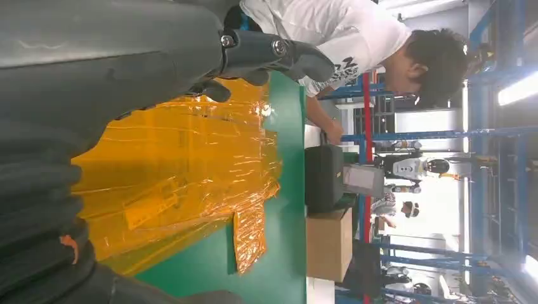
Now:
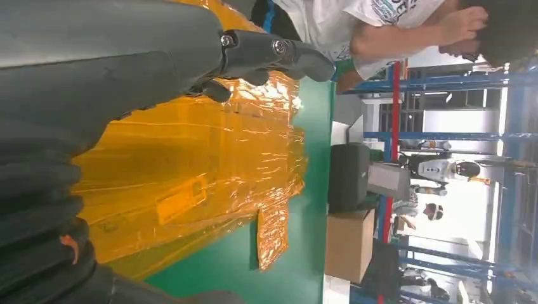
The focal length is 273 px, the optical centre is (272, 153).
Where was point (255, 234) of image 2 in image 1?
[232, 238]
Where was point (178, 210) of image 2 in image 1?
[148, 214]
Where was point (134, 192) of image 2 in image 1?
[99, 196]
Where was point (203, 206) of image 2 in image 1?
[174, 210]
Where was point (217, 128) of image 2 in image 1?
[185, 132]
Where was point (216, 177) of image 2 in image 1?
[186, 179]
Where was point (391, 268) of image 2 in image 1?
[374, 268]
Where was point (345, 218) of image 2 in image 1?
[323, 218]
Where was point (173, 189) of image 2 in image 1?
[141, 192]
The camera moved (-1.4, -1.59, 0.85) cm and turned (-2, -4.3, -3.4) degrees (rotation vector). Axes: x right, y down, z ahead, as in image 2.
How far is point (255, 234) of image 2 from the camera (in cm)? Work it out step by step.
In image 1: (232, 238)
Lens distortion: small
Without the rotation = (232, 238) rotated by (2, 4.3, 3.4) degrees = (248, 225)
Disparity in y = 225 - 234 = -9 px, too small to triangulate
Depth by eye ~ 51.7 cm
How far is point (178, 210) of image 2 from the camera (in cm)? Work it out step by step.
In image 1: (148, 214)
Lens distortion: small
Without the rotation = (148, 214) rotated by (2, 4.3, 3.4) degrees = (170, 196)
Disparity in y = 196 - 210 = -14 px
Pixels from centre = 196 - 153 = 43 px
Depth = (focal length * move down - pixels from centre * move ahead) / disparity = (273 * (-1.59) - 43 * 0.85) / (-14) = (-434.07 - 36.55) / (-14) = -470.62 / (-14) = 33.6 cm
